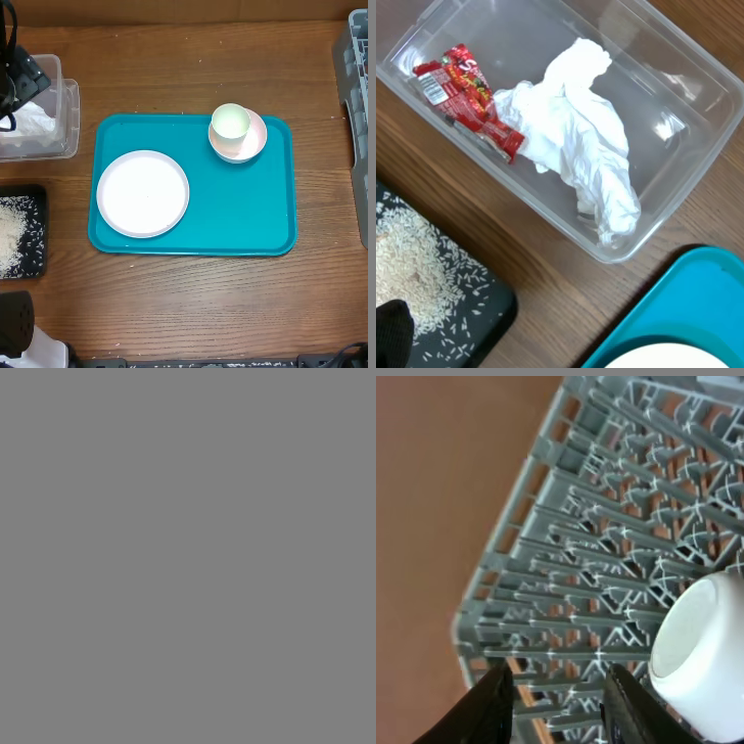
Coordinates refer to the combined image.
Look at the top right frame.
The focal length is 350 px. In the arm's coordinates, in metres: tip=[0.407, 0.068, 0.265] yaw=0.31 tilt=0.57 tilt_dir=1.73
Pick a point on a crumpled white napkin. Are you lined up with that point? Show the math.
Crumpled white napkin: at (581, 134)
Where the gripper would land: (554, 257)
Gap right in the image ≈ 0.021 m
Gap up in the image ≈ 0.114 m
Image right, in the arm's axes = (cos(yaw), sin(yaw)) = (cos(0.31), sin(0.31)) = (0.952, 0.305)
Image up, in the arm's axes = (-sin(yaw), cos(yaw)) = (-0.305, 0.952)
Move = gap right · image right + gap up · image up = 0.021 · (0.952, 0.305) + 0.114 · (-0.305, 0.952) = (-0.015, 0.115) m
Goal = tip + move = (0.407, 0.068) + (-0.015, 0.115) = (0.392, 0.183) m
Length of the move = √((-0.015)² + 0.115²) = 0.116 m
Lined up (within 0.02 m)? 0.116 ≥ 0.02, so no
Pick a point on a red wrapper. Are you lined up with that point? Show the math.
Red wrapper: at (467, 91)
Where the gripper would land: (554, 257)
Gap right in the image ≈ -0.090 m
Gap up in the image ≈ 0.164 m
Image right, in the arm's axes = (cos(yaw), sin(yaw)) = (cos(0.31), sin(0.31)) = (0.952, 0.305)
Image up, in the arm's axes = (-sin(yaw), cos(yaw)) = (-0.305, 0.952)
Move = gap right · image right + gap up · image up = -0.090 · (0.952, 0.305) + 0.164 · (-0.305, 0.952) = (-0.136, 0.129) m
Goal = tip + move = (0.407, 0.068) + (-0.136, 0.129) = (0.271, 0.197) m
Length of the move = √((-0.136)² + 0.129²) = 0.187 m
Lined up (within 0.02 m)? 0.187 ≥ 0.02, so no
